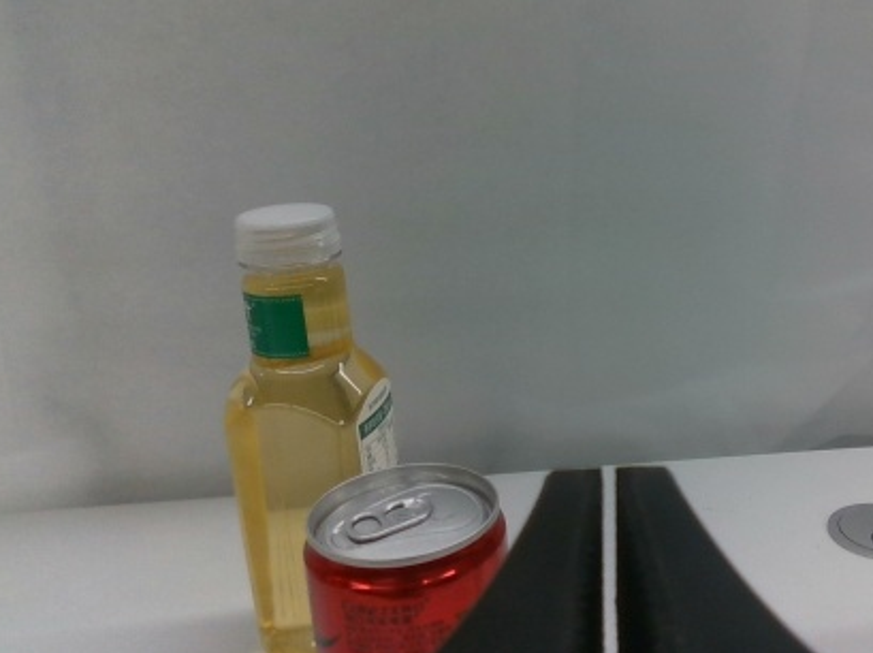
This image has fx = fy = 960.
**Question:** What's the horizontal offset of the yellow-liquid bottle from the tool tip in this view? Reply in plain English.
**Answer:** It comes to 117 millimetres left.

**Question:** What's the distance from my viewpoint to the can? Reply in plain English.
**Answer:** Roughly 264 millimetres from the viewpoint.

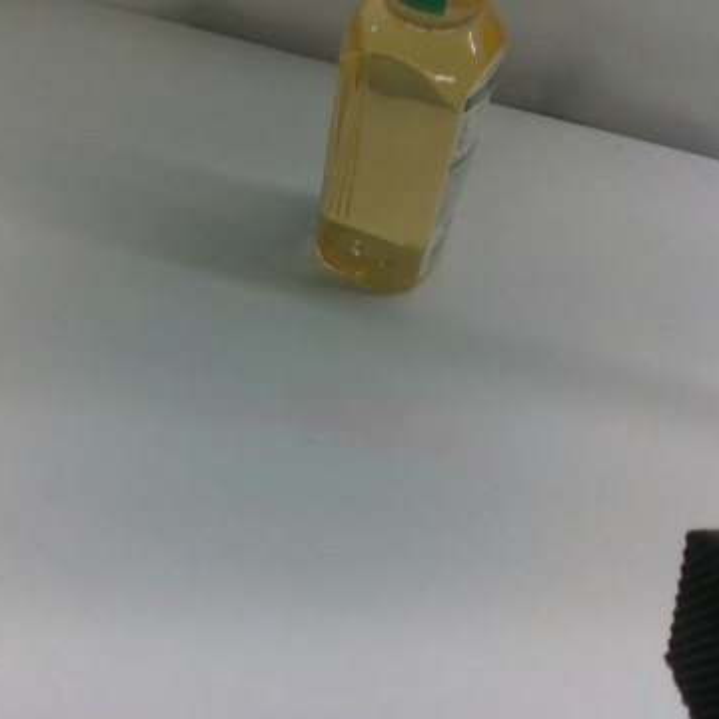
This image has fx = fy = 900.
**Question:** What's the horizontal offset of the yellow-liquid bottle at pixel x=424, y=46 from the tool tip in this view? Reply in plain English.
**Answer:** It comes to 50 millimetres right.

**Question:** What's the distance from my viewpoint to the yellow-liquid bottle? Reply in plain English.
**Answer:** Roughly 347 millimetres from the viewpoint.

